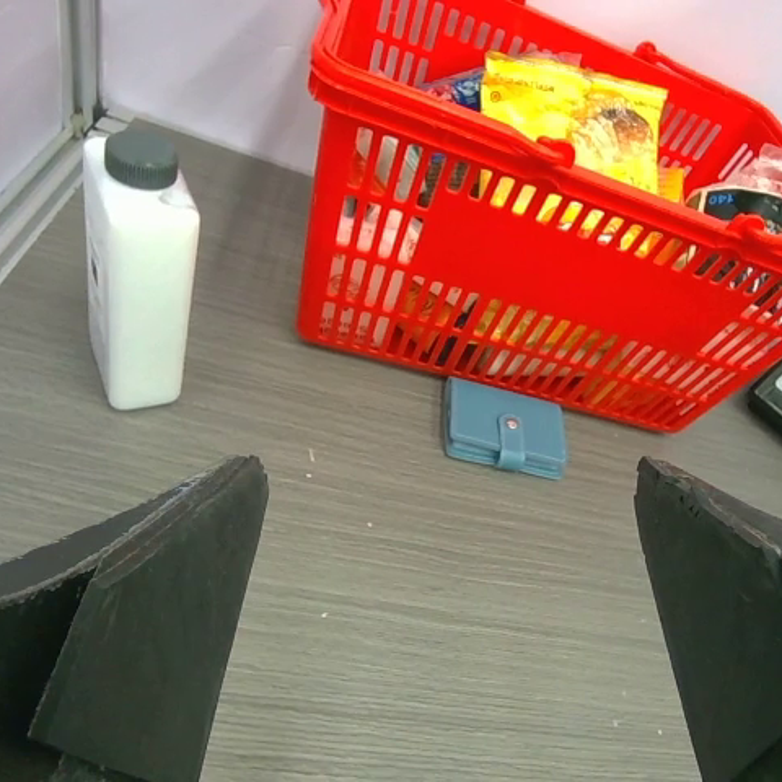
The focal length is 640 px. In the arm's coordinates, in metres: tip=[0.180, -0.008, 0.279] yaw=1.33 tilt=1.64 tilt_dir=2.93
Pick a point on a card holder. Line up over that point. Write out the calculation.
Card holder: pixel (505, 427)
Where the gripper would land: (264, 767)
Error right in the image: about 0.137 m
Error up in the image: about 0.251 m
Image right, in the arm's axes = (cos(yaw), sin(yaw)) = (cos(1.33), sin(1.33)) = (0.238, 0.971)
Image up, in the arm's axes = (-sin(yaw), cos(yaw)) = (-0.971, 0.238)
Move = error right * image right + error up * image up = 0.137 * (0.238, 0.971) + 0.251 * (-0.971, 0.238) = (-0.211, 0.193) m
Target = tip + move = (0.180, -0.008) + (-0.211, 0.193) = (-0.031, 0.185) m
Length of the move = sqrt((-0.211)^2 + 0.193^2) = 0.286 m
Lined up before moving (within 0.02 m)? 0.286 >= 0.02, so no
